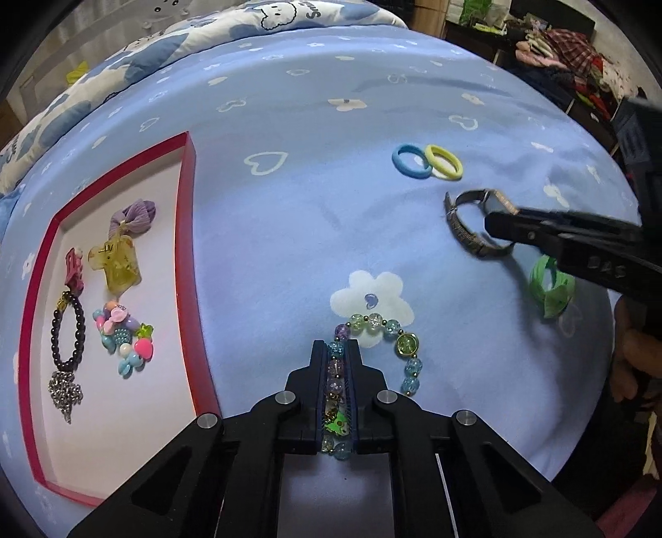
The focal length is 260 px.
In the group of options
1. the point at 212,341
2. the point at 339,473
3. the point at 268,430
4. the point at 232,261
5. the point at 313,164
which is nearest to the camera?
the point at 268,430

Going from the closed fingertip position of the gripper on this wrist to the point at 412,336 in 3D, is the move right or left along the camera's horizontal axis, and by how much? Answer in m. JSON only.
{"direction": "right", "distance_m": 0.040}

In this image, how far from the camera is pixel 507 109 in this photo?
300 mm

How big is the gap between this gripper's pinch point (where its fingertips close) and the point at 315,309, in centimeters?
2.4

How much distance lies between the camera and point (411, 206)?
168mm

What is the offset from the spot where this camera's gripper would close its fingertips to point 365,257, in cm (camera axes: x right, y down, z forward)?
(1.8, -5.0, 1.6)

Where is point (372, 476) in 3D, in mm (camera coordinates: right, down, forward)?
(18, 89, 92)

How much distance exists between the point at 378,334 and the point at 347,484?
0.077 meters

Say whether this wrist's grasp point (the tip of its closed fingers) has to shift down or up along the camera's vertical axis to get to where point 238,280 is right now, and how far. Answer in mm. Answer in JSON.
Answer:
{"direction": "up", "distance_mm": 37}

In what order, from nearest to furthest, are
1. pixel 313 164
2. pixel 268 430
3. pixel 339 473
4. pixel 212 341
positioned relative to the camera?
pixel 268 430
pixel 339 473
pixel 212 341
pixel 313 164

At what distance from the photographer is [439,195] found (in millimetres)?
174

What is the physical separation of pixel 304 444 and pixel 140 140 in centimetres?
38.6

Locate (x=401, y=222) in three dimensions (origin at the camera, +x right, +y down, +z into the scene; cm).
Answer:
(4.4, -4.1, 16.1)

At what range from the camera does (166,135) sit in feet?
0.736

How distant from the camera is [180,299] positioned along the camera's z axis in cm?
10.6

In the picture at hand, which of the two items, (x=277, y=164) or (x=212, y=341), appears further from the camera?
(x=277, y=164)

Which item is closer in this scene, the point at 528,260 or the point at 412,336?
the point at 412,336

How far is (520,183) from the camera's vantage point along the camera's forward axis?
0.187 m

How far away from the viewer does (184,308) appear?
108mm

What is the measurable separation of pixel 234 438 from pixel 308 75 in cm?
43.3

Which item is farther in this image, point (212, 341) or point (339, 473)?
point (212, 341)

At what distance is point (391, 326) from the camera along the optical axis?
0.416 feet

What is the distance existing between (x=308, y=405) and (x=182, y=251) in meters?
0.110

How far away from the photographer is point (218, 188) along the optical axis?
17.8 centimetres

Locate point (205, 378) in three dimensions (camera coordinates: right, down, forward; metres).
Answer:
(-0.061, 0.045, 0.103)

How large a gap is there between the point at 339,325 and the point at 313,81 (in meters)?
0.348

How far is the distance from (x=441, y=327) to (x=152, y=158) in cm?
28.9
